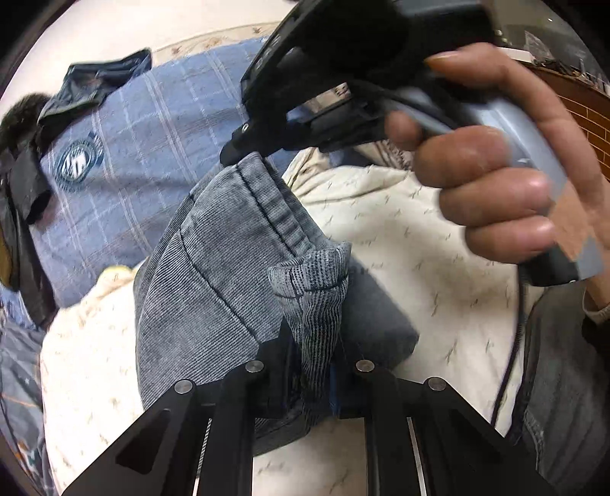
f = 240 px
Work out how far the surface at (293,451) is from the camera's viewpoint.
a. 26.0 centimetres b. 7.3 centimetres c. 49.0 centimetres d. 13.8 centimetres

d.

Work out how far the surface at (346,157) is from the camera's viewpoint.
a. 114.9 centimetres b. 24.2 centimetres c. 250.5 centimetres d. 52.7 centimetres

d.

Work out how far the surface at (484,127) is from the camera's viewpoint.
a. 2.7 centimetres b. 5.8 centimetres

b.

Work out how far the surface at (469,285) is from the camera's viewpoint.
a. 20.9 centimetres b. 9.9 centimetres c. 44.0 centimetres d. 4.7 centimetres

a.

Work out how far the surface at (333,425) is from the camera's viewpoint.
a. 30.1 centimetres b. 61.1 centimetres c. 14.9 centimetres d. 7.3 centimetres

c.

Work out how far the surface at (348,68) is from the camera's viewpoint.
a. 12.5 centimetres b. 3.3 centimetres c. 5.2 centimetres d. 8.0 centimetres

d.

does the surface at (392,429) exceed 12 centimetres in distance from the camera
a. Yes b. No

b.

Could you work out the distance between the surface at (293,451) and the surface at (348,68)?
a. 24.6 centimetres b. 89.1 centimetres c. 46.8 centimetres d. 12.9 centimetres

a.

